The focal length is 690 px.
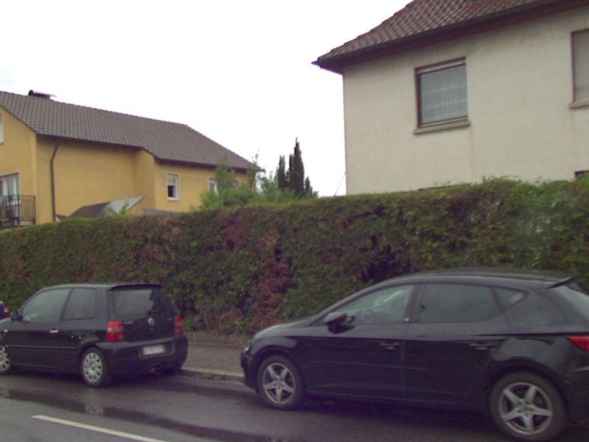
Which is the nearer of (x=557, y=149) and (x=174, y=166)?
(x=557, y=149)

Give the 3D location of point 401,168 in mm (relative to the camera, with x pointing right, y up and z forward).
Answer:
(2549, 1227, 17237)

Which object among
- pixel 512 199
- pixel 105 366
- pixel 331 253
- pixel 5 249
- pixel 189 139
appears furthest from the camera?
pixel 189 139

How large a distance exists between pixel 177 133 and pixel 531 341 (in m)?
33.7

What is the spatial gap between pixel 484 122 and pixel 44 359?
10.9 m

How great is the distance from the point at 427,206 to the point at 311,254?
218 centimetres

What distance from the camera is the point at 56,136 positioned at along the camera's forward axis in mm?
28087

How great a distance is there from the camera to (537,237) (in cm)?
933

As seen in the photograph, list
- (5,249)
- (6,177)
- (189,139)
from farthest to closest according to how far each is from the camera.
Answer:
(189,139) → (6,177) → (5,249)

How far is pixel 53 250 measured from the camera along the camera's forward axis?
15476 mm

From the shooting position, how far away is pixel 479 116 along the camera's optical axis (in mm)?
16131

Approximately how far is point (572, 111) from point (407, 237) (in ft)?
21.3

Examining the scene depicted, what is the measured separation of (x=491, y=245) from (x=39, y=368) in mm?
6729

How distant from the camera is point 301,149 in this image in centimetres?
1703

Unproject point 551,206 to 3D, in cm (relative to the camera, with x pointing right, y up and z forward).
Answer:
(328, 17, 926)

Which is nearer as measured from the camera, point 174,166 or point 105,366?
point 105,366

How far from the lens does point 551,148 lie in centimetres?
1520

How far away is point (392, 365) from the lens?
663 centimetres

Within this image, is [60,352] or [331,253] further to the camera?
[331,253]

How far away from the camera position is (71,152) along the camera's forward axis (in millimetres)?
29498

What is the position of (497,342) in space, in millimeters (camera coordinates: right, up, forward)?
(1725, -1018, 6053)

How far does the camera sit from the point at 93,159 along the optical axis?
3042cm

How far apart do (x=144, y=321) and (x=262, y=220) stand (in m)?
3.36
